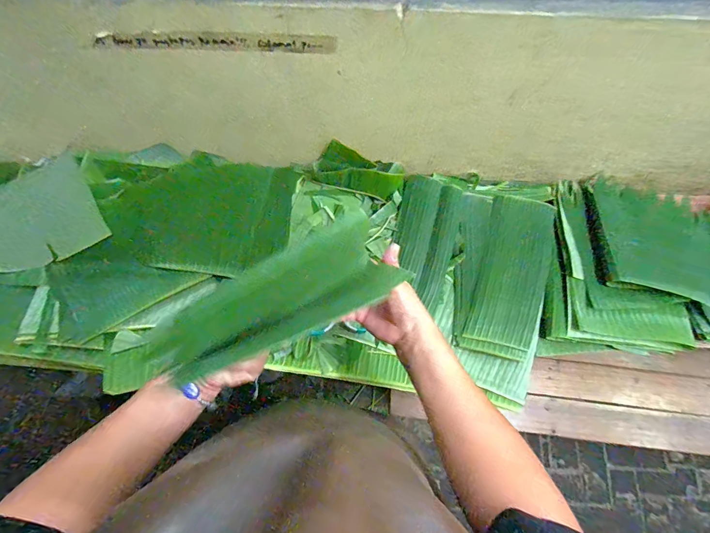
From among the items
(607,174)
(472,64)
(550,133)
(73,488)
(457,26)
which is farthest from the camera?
(607,174)

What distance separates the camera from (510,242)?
618 mm

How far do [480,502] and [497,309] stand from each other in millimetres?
321

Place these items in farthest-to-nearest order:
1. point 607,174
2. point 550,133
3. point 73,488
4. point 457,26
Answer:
point 607,174 → point 550,133 → point 457,26 → point 73,488

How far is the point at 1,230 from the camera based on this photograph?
0.60 m

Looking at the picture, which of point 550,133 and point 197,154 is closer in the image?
point 550,133

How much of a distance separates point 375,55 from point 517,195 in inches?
14.57

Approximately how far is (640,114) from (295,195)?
575mm

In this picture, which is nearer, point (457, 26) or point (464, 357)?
point (457, 26)

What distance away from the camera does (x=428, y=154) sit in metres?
0.63

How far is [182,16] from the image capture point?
1.403ft

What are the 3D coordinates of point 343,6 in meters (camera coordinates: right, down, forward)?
(-0.014, -0.310, 0.404)

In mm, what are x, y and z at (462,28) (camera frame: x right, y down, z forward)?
(135, -300, 427)

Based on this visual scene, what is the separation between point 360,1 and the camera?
0.40 metres

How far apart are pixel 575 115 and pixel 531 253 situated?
228 mm

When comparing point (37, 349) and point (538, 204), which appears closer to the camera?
point (37, 349)

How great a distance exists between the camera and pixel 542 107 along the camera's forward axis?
20.77 inches

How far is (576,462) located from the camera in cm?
121.0

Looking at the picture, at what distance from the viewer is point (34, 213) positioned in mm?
612

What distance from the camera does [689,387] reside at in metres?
0.87

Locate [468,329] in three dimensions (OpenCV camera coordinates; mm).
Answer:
(192, 107, 575)

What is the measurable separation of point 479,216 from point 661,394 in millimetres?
730

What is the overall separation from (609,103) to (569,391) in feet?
2.28
